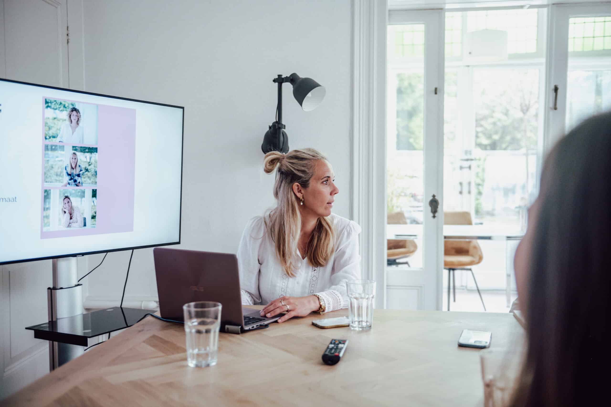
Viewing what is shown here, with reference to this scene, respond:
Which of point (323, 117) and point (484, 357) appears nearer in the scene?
point (484, 357)

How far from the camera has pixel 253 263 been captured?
1.97 metres

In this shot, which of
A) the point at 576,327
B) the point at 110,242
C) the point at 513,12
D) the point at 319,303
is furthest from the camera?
the point at 513,12

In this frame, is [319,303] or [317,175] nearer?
[319,303]

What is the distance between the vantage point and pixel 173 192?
7.47 feet

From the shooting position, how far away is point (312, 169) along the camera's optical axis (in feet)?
6.90

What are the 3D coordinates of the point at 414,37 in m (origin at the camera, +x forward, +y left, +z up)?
(2.93, -0.67, 1.02)

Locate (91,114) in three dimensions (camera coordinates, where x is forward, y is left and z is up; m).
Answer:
(1.91, 0.86, 0.36)

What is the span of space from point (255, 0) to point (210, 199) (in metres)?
1.17

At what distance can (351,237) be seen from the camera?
200cm

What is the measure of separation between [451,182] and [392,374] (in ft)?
15.9

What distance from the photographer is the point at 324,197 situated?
2047 mm

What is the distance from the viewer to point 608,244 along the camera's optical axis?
541mm

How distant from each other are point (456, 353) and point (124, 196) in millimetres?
1517

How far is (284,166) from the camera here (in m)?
2.14

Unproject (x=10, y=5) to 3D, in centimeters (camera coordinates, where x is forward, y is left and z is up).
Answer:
(219, 135, 91)

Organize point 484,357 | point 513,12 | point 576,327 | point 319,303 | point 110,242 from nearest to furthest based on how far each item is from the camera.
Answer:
point 576,327
point 484,357
point 319,303
point 110,242
point 513,12

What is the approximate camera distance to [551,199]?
58cm

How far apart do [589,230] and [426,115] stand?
2.52 meters

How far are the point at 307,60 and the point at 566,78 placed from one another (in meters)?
1.58

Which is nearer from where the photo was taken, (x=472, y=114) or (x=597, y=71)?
(x=597, y=71)

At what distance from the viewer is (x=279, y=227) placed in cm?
202

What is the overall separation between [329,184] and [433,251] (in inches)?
48.1
